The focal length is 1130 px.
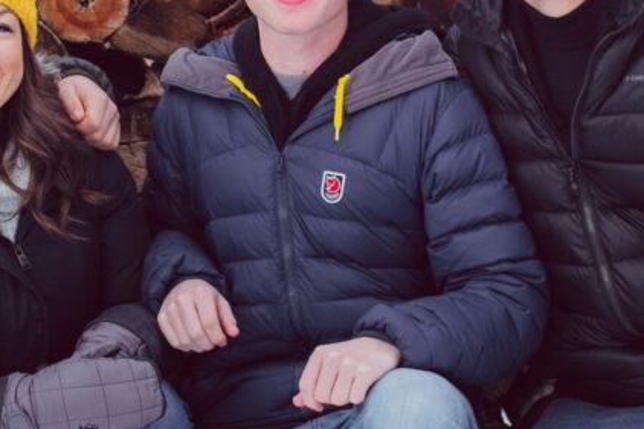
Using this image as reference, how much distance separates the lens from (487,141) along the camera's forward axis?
230 centimetres

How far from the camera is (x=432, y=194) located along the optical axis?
7.46ft

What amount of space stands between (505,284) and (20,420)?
942 mm

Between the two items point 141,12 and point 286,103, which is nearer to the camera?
point 286,103

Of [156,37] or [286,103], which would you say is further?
[156,37]

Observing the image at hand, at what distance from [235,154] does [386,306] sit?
44cm

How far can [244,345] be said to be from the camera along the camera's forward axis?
2.32m

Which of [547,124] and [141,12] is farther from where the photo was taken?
[141,12]

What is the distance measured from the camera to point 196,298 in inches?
86.4

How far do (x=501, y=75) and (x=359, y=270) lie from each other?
492mm

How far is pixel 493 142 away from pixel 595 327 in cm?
42

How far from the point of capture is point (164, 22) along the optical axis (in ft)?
9.19

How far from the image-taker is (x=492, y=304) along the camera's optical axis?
218cm

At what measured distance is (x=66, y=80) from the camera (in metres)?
2.37

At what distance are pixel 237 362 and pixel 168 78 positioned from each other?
24.3 inches

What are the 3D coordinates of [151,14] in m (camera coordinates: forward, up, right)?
(2.79, 0.50, -0.42)

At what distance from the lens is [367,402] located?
84.4 inches

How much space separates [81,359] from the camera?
2039 millimetres

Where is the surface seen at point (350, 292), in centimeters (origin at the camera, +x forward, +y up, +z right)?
(227, -15, 5)

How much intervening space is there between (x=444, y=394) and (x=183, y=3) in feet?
4.05

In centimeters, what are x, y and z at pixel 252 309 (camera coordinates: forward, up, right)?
(230, -19, -14)
